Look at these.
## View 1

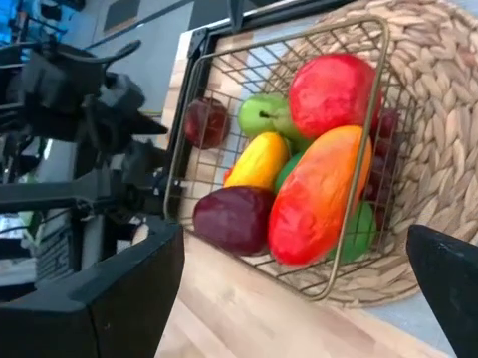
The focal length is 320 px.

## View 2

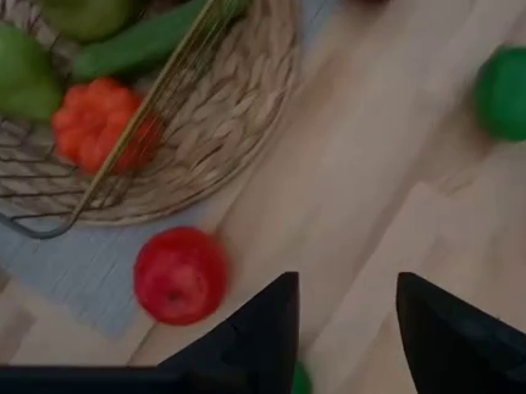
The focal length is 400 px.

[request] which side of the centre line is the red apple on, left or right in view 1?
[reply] Right.
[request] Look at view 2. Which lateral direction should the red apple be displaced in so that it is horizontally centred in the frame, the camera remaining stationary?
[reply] Right.
